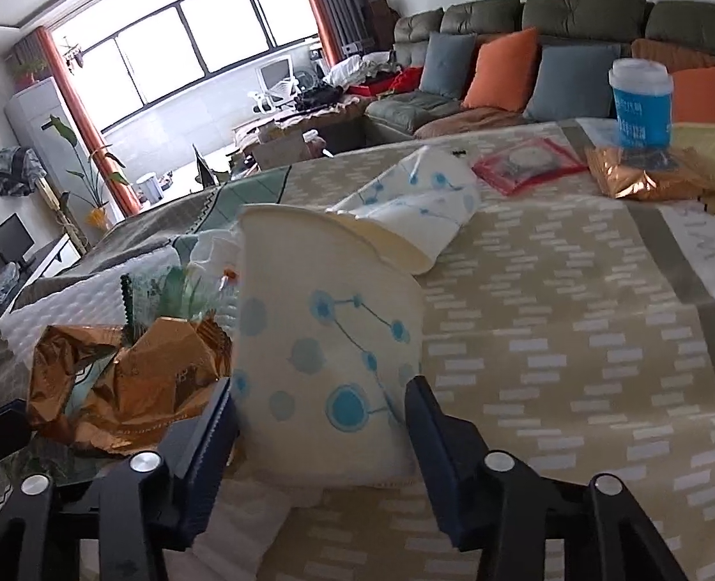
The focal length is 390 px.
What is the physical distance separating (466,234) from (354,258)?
0.129 m

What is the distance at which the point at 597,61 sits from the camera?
999mm

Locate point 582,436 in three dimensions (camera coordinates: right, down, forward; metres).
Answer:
(0.081, 0.051, 0.116)

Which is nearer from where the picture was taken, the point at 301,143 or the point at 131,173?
the point at 301,143

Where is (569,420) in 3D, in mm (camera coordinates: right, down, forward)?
(78, 47, 122)

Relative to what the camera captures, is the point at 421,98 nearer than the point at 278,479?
No

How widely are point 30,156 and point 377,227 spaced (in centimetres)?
331.3

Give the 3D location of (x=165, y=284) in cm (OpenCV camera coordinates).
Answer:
(-10.1, -0.3, 19.1)

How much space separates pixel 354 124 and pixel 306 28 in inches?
114.83

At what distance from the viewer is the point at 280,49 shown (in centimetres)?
407.7

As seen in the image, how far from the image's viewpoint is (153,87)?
387.2 centimetres

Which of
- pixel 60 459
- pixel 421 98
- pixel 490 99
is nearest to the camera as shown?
pixel 60 459

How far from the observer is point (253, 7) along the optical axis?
3739mm

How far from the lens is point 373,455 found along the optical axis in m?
0.103

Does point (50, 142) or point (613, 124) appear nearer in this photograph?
point (613, 124)

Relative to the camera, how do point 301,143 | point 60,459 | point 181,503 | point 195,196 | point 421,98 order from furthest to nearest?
point 421,98 → point 301,143 → point 195,196 → point 60,459 → point 181,503

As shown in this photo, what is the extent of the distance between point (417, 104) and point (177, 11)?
3789 millimetres

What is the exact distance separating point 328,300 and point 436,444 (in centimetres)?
5.2

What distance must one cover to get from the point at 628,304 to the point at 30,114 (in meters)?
3.730

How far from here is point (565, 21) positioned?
45.66 inches

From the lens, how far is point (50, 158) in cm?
236.0

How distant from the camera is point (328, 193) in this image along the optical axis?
326 millimetres

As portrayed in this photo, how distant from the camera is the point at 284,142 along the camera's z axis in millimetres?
1117
